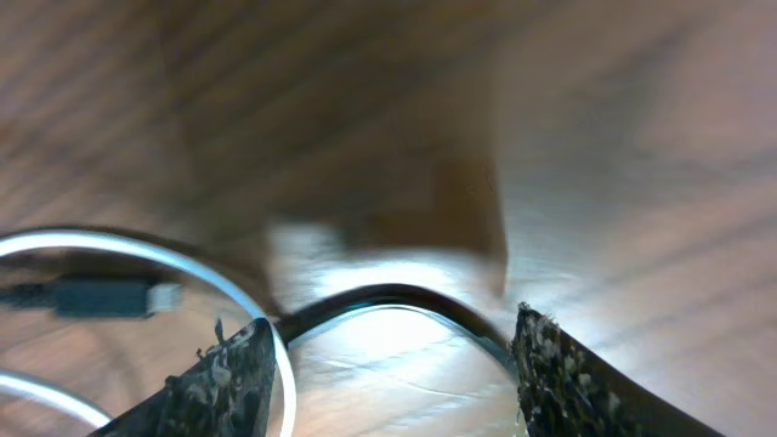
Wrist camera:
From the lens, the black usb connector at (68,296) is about 10 cm away.
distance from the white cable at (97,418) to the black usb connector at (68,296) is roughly 5 cm
